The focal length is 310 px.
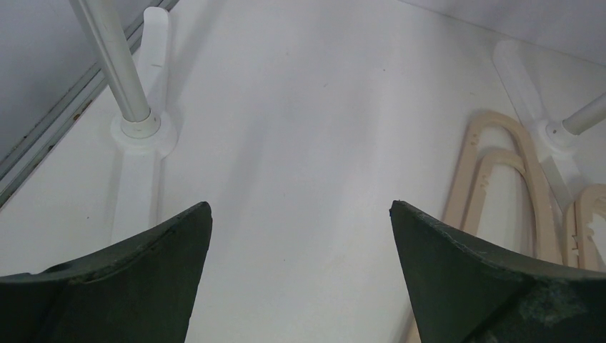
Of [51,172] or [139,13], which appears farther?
[139,13]

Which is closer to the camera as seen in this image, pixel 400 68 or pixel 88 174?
pixel 88 174

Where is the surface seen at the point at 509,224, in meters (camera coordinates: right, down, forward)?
(0.236, 0.059, 0.349)

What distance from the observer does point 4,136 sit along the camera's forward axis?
12.48 inches

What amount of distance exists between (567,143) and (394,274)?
0.286 meters

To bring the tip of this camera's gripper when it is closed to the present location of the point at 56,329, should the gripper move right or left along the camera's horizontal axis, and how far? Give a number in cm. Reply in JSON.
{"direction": "left", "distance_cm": 4.7}

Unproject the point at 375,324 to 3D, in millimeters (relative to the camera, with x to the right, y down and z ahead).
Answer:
(65, 138, 277)

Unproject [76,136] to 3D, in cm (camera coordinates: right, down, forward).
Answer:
(-24.0, -3.9, 32.1)

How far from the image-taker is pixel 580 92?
0.488 metres

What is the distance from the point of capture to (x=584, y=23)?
0.491 m

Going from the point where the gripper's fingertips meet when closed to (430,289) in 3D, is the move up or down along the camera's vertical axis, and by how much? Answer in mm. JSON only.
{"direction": "down", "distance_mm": 22}

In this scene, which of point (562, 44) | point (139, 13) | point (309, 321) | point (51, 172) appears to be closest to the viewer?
point (309, 321)

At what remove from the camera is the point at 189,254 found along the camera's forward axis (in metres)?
0.120

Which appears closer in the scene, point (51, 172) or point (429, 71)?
point (51, 172)

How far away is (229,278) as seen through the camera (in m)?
0.278

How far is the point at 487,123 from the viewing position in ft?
1.367

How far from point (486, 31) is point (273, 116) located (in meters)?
0.427

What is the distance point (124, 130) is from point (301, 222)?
0.651 feet

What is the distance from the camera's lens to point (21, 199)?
0.282 metres

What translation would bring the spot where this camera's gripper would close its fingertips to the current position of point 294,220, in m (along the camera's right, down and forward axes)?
(-0.009, 0.031, 0.164)

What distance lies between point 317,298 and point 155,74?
305 mm

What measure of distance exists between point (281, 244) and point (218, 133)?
0.482 feet

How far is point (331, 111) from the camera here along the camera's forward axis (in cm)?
39.0

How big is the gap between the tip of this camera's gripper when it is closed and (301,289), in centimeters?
16.1

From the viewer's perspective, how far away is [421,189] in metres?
0.354

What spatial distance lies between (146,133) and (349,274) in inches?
9.56

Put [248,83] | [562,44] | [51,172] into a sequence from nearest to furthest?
[51,172], [248,83], [562,44]
